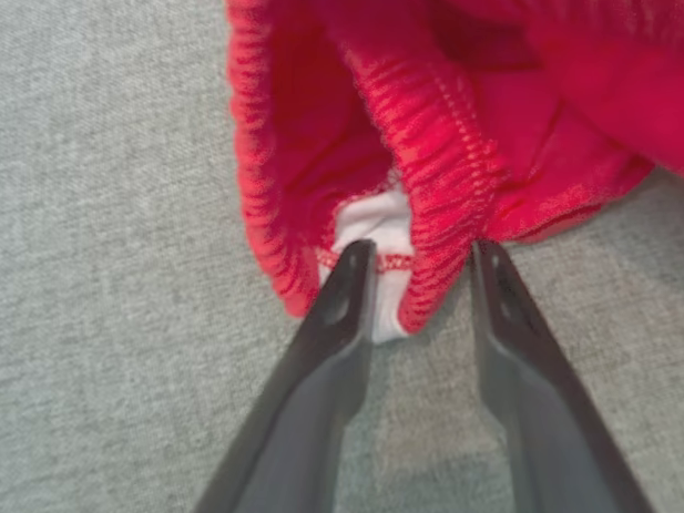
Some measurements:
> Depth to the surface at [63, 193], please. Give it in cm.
About 11.7 centimetres.
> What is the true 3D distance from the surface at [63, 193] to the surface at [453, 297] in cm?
Just about 8.2 centimetres.
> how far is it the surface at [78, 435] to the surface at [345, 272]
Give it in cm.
Approximately 5.7 centimetres.
